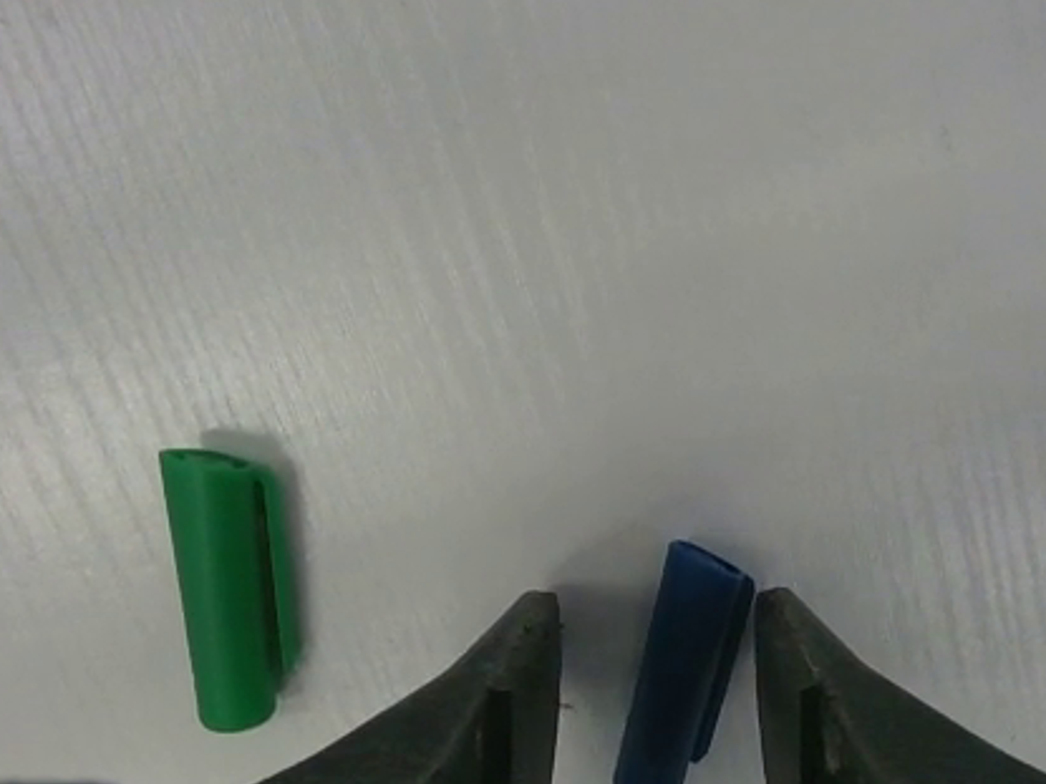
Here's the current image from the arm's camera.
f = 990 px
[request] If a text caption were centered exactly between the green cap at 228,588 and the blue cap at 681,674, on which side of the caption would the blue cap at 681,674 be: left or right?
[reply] right
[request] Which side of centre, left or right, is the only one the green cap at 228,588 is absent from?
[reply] right
